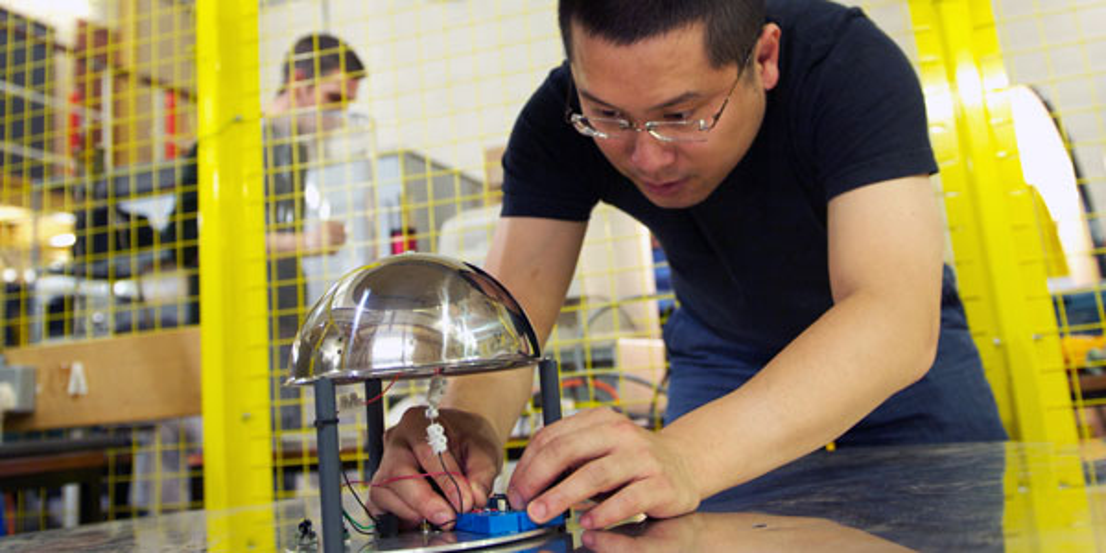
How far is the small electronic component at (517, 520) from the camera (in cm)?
60.8
